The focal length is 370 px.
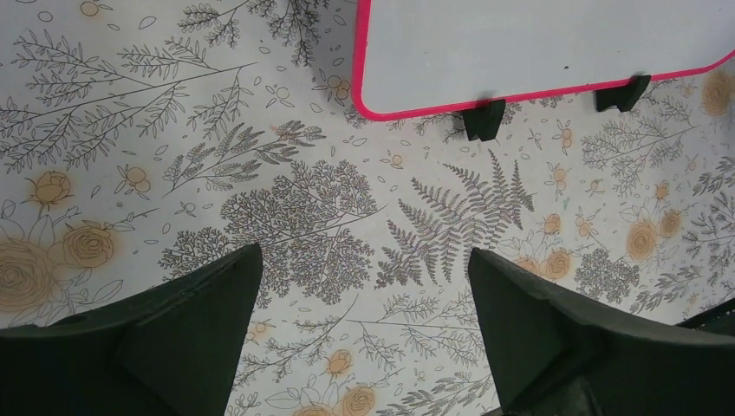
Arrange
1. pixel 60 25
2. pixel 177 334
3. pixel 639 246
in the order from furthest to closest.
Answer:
pixel 639 246 > pixel 60 25 > pixel 177 334

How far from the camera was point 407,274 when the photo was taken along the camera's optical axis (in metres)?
0.296

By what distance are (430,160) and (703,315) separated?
38.5 centimetres

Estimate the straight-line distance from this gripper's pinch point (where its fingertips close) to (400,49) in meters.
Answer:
0.126

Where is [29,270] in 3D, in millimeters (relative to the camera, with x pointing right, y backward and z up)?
(-203, -220, -35)

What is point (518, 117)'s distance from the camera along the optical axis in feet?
1.018

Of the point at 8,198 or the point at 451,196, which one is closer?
the point at 8,198

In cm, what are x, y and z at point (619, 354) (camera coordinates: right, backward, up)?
(4.1, -6.1, -2.4)

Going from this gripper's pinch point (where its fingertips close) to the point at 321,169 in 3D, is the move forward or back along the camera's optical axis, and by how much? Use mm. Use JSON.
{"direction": "forward", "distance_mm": 116}

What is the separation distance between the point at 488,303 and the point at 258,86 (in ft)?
0.661

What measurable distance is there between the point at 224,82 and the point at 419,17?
5.08 inches

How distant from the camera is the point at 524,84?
0.872 feet

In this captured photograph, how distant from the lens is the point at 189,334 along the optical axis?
0.305 ft

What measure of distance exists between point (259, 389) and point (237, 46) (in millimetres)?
239

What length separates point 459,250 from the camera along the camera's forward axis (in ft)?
1.008

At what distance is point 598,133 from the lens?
33.8cm

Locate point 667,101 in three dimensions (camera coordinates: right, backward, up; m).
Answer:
(0.292, -0.360, 0.108)

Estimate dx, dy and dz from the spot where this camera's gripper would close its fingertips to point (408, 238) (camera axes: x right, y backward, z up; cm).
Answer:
(3.3, -14.3, -0.2)

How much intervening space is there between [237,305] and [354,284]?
16.1cm

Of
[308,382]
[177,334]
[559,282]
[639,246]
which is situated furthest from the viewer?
[639,246]

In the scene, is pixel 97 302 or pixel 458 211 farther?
pixel 458 211

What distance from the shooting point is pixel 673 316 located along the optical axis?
0.398m

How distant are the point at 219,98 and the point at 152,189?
7.2 cm

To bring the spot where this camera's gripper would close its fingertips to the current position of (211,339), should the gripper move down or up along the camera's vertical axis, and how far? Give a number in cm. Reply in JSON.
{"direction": "down", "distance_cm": 1.8}

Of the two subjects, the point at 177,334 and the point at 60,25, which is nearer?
the point at 177,334

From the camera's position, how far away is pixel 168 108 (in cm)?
23.2

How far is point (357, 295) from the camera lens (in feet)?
0.935
